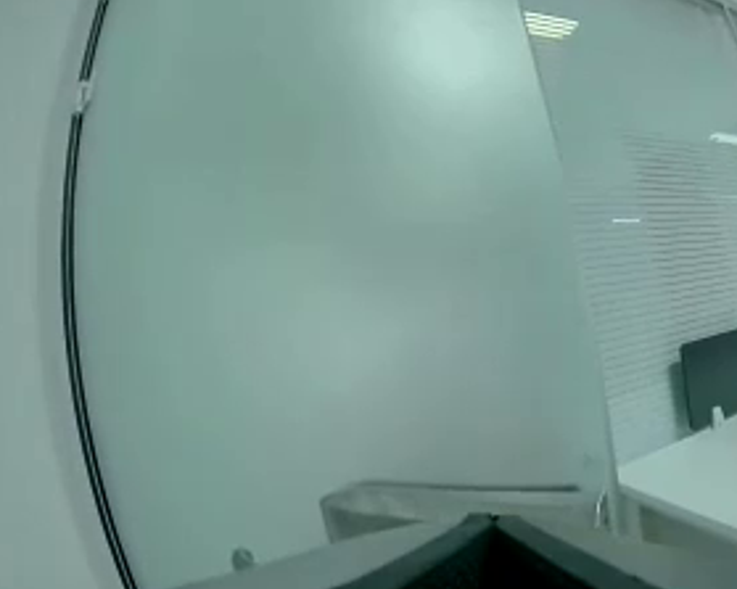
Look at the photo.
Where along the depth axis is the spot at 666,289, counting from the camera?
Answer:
81.7 cm
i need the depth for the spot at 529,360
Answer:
74.9 cm
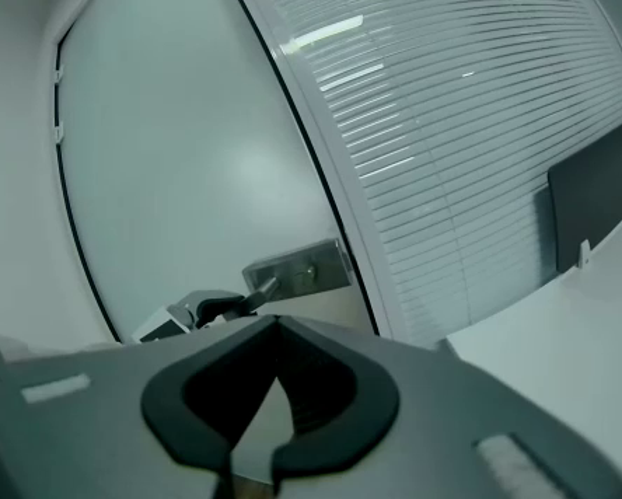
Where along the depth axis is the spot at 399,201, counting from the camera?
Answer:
37.3 cm
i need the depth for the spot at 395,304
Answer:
40.3 cm
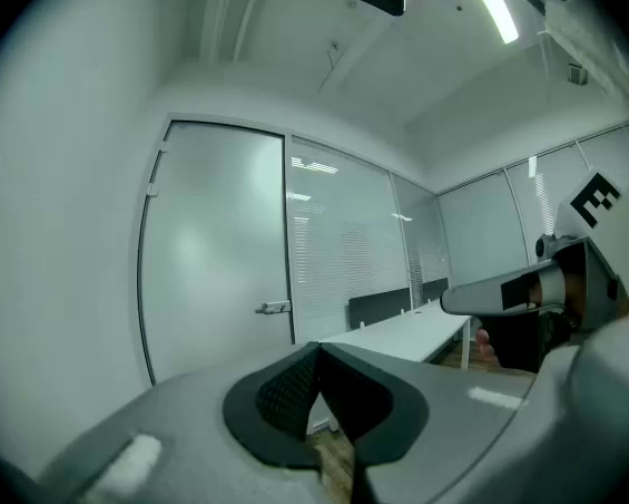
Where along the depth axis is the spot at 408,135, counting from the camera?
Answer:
253.0 cm
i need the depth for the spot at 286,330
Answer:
92.4 cm
